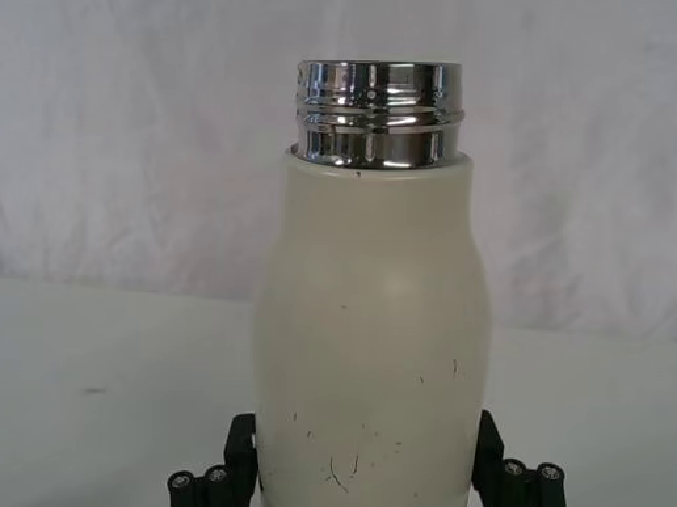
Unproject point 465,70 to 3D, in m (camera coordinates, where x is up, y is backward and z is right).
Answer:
(0.163, -0.457, 0.112)

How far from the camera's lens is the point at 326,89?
109 mm

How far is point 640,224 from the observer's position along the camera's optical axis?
471 mm

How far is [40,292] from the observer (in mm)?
557

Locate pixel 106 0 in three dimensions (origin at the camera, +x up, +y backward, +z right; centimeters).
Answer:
(24.6, -50.4, -22.5)

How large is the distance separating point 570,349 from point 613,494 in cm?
17.4

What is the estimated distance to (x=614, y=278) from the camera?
492mm

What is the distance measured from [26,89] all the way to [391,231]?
586 millimetres

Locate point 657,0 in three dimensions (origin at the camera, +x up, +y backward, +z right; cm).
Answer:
(20.3, -41.0, 25.6)

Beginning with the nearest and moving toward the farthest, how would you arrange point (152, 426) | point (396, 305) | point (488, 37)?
1. point (396, 305)
2. point (152, 426)
3. point (488, 37)

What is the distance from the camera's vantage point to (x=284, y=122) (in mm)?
507

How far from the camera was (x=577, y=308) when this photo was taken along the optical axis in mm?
510

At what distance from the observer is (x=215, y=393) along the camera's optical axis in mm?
384

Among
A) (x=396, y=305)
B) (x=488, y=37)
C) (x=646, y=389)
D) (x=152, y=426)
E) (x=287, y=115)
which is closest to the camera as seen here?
(x=396, y=305)

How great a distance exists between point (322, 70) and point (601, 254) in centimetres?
45.7

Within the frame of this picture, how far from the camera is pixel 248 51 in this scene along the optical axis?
49.1 centimetres

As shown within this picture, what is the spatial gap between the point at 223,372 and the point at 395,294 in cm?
32.7

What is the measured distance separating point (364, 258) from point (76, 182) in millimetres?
561

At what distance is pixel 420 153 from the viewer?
0.110 m

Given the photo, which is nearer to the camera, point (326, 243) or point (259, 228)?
point (326, 243)

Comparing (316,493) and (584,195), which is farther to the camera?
(584,195)

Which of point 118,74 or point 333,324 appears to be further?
point 118,74

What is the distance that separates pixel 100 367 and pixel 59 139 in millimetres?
288
